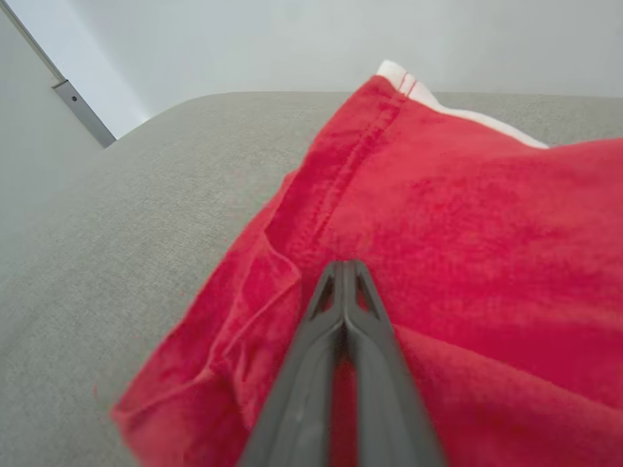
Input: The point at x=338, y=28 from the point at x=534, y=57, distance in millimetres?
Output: about 270 mm
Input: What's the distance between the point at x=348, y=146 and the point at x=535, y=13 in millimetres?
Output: about 357 mm
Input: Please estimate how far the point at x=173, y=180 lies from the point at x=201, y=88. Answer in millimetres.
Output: about 535 mm
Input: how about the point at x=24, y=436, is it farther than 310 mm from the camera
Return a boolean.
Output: false
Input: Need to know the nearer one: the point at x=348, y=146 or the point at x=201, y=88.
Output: the point at x=348, y=146
